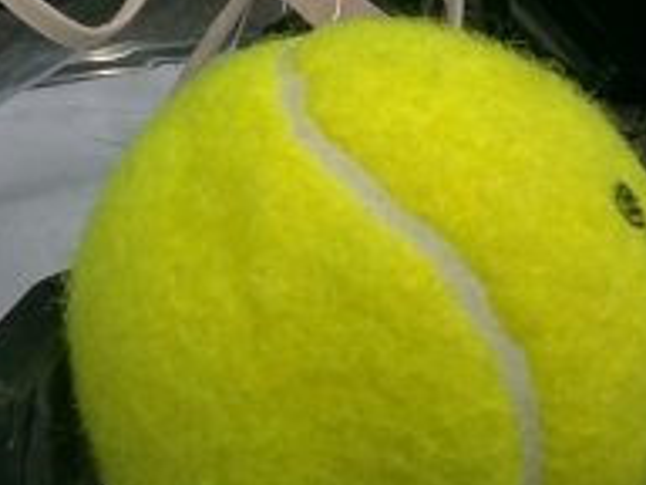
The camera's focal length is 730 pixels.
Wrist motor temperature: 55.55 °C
Compute the depth of the spot at (354, 5) in camera coordinates. I need it in centimeters. A rough figure will do. Digits only.
35
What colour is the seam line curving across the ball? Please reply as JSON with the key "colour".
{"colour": "grey"}
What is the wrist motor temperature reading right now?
55.55 °C
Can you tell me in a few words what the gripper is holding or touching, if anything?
Can't tell; no clear gripper contact visible
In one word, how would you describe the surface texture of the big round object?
Fuzzy
